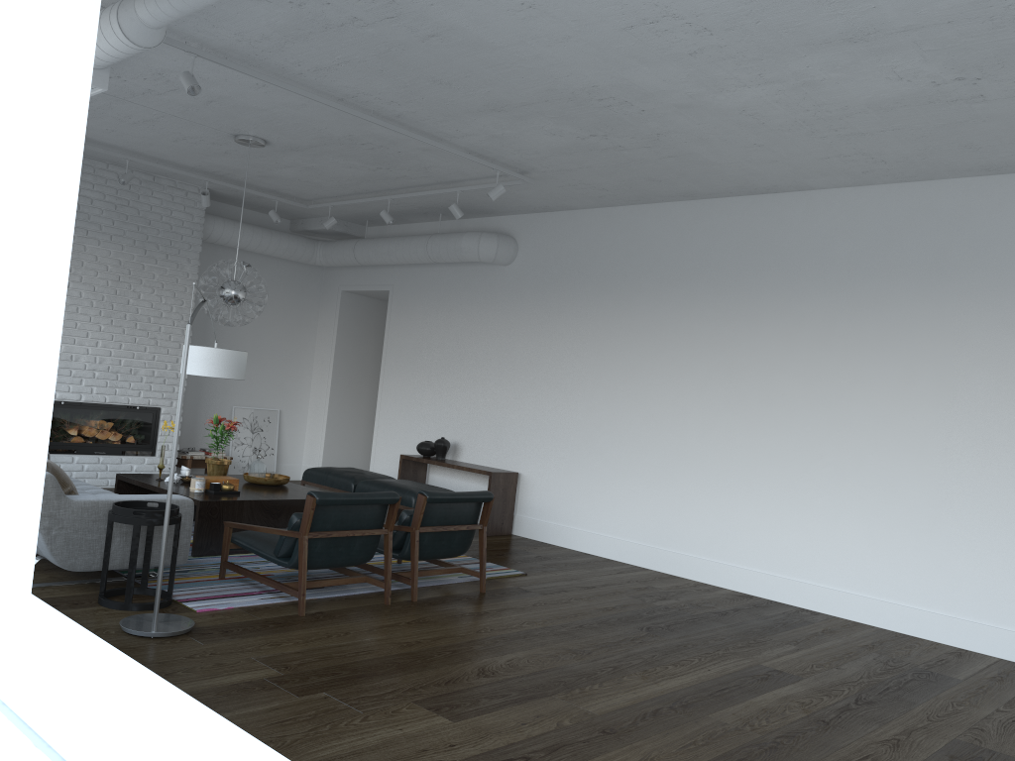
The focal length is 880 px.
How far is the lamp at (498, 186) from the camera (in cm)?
703.6
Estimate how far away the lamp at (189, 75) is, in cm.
512.7
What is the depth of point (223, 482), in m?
6.660
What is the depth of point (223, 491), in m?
6.548
